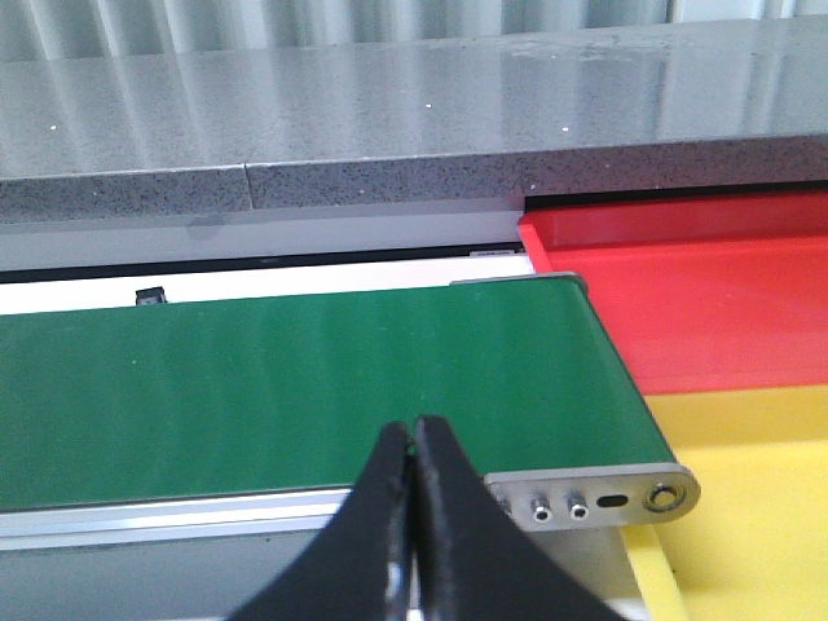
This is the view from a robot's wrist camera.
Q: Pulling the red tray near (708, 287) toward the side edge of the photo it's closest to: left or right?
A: Right.
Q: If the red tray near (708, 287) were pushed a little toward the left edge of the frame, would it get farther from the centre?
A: No.
